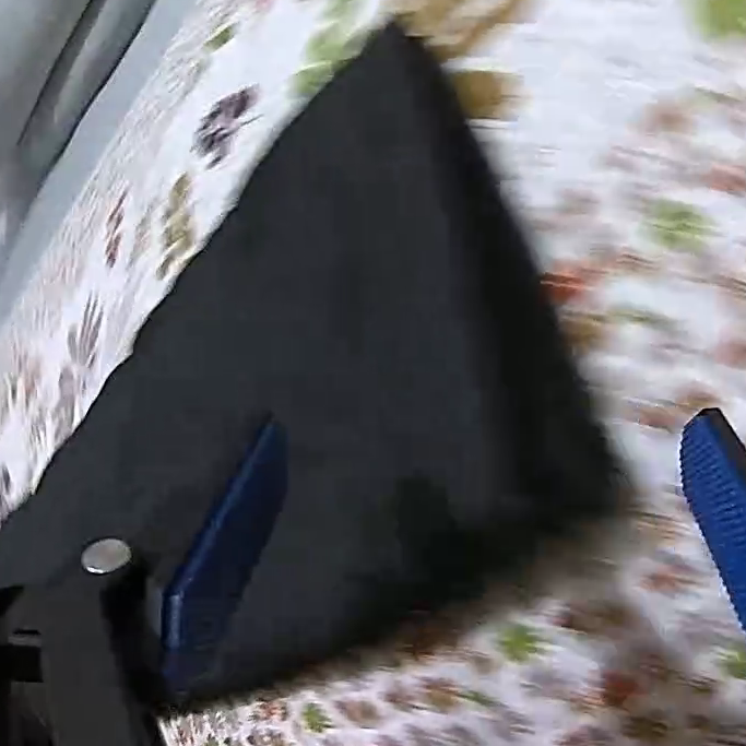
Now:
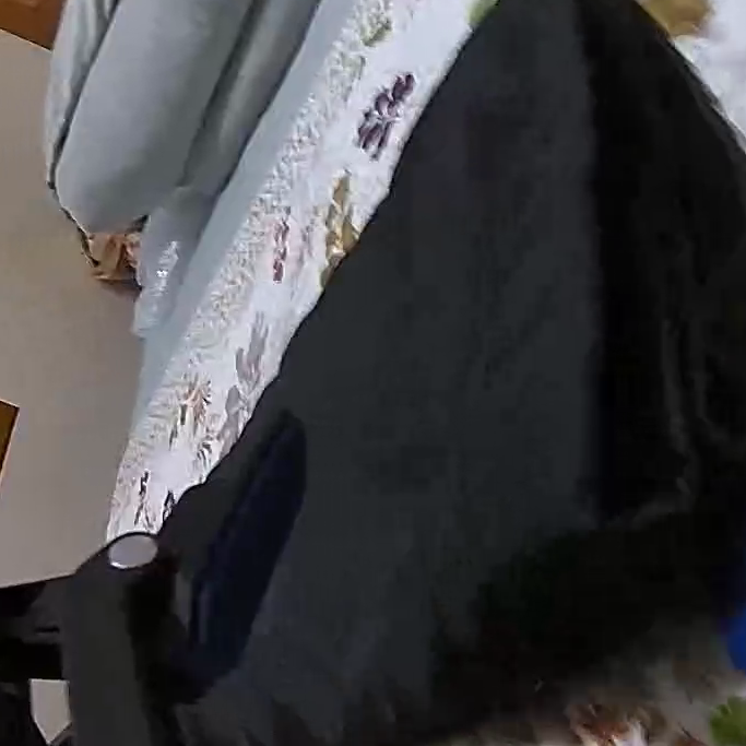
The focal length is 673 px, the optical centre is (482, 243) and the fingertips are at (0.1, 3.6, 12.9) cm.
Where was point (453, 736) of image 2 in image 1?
[304, 670]
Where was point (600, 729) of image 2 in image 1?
[416, 650]
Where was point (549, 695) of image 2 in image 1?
[400, 625]
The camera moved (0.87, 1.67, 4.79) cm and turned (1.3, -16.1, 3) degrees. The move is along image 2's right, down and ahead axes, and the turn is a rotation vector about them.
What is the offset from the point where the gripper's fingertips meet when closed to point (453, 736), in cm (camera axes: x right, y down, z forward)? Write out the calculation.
In image 1: (304, 670)
Lens distortion: too large to triangulate
Depth by eye ~ 15.6 cm
Right of the camera ~ -0.8 cm
Down from the camera ~ 14.3 cm
Offset = (right, down, depth) - fingertips = (-0.8, 14.3, 15.6) - (0.1, 3.6, 12.9) = (-0.9, 10.7, 2.7) cm
If I closed now, would that point be between the fingertips? no
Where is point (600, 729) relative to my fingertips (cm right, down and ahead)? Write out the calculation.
In image 1: (416, 650)
Lens distortion: too large to triangulate
Depth by eye ~ 12.1 cm
Right of the camera ~ 2.7 cm
Down from the camera ~ 11.0 cm
Offset = (right, down, depth) - fingertips = (2.7, 11.0, 12.1) - (0.1, 3.6, 12.9) = (2.6, 7.4, -0.8) cm
If I closed now, would that point be between the fingertips? no
